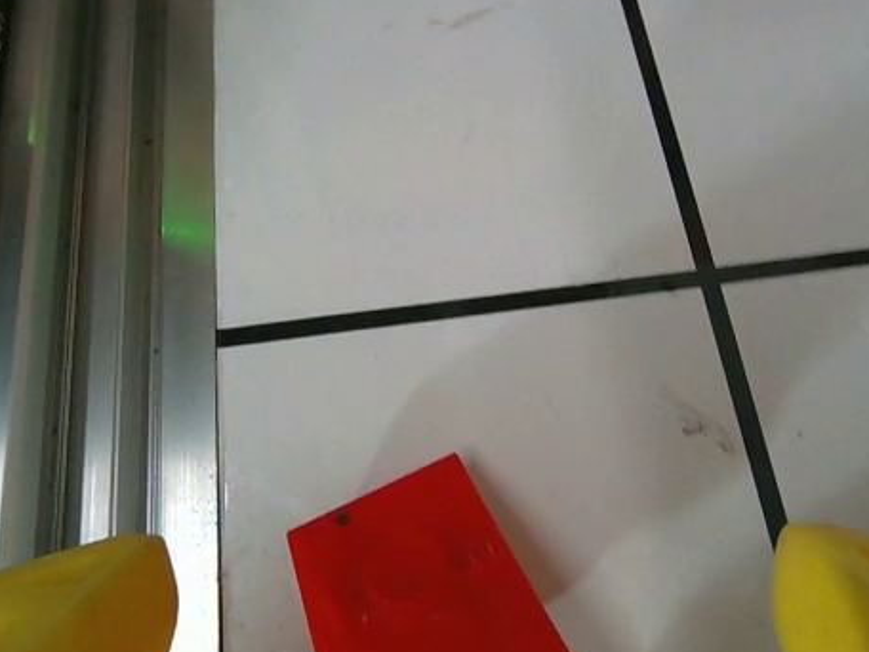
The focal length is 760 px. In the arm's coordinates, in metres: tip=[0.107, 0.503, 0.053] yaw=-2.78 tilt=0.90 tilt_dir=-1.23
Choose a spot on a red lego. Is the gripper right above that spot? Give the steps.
Red lego: pixel (439, 647)
Going straight down, the gripper lands at: (465, 584)
Gap right in the image ≈ -0.004 m
Gap up in the image ≈ -0.009 m
Image right, in the arm's axes = (cos(yaw), sin(yaw)) = (cos(-2.78), sin(-2.78)) = (-0.935, -0.354)
Image up, in the arm's axes = (-sin(yaw), cos(yaw)) = (0.354, -0.935)
Move = gap right × image right + gap up × image up = -0.004 × (-0.935, -0.354) + (-0.009) × (0.354, -0.935) = (0.001, 0.010) m
Goal = tip + move = (0.107, 0.503) + (0.001, 0.010) = (0.108, 0.513) m
Length of the move = √(0.001² + 0.010²) = 0.010 m
Lined up (within 0.02 m)? 0.010 < 0.02, so yes
